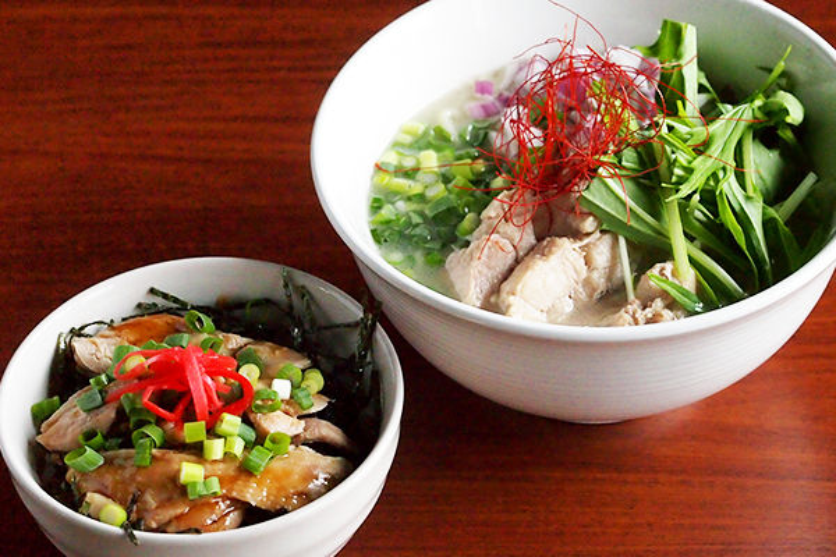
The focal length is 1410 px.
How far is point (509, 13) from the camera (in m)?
0.572
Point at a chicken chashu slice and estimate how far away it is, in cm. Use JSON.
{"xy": [218, 510], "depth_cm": 41.6}
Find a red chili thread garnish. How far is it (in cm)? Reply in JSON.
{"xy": [571, 123], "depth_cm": 53.7}
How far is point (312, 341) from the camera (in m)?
0.484
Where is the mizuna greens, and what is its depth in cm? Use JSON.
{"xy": [712, 180], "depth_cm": 48.8}
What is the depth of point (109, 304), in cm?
48.0
